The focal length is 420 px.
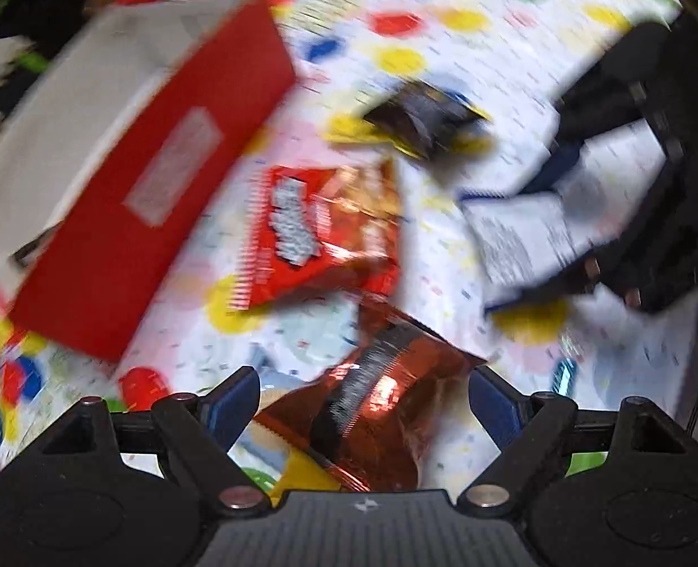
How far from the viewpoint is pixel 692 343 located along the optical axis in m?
0.19

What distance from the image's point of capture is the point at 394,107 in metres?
0.26

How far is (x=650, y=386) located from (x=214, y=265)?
11.58 inches

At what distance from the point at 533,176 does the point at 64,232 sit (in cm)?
26.5

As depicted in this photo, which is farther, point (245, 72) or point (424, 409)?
point (245, 72)

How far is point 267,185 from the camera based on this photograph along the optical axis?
0.921 ft

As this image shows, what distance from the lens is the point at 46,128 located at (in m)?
0.32

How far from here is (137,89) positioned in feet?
1.30

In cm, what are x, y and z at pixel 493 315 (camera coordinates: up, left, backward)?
(-1.8, -8.2, -23.0)

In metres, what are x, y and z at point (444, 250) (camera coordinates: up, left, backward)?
(0.020, -0.058, -0.252)

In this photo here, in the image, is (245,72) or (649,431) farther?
(245,72)

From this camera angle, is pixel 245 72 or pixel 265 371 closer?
pixel 265 371

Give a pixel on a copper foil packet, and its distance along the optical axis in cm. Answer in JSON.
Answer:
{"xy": [387, 404], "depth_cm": 17.0}

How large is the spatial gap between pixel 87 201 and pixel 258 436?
166 millimetres

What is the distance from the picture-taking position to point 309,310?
0.848 feet

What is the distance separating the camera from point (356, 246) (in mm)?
231

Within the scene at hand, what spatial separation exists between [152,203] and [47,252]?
0.08 metres

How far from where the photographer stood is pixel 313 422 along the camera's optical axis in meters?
0.18
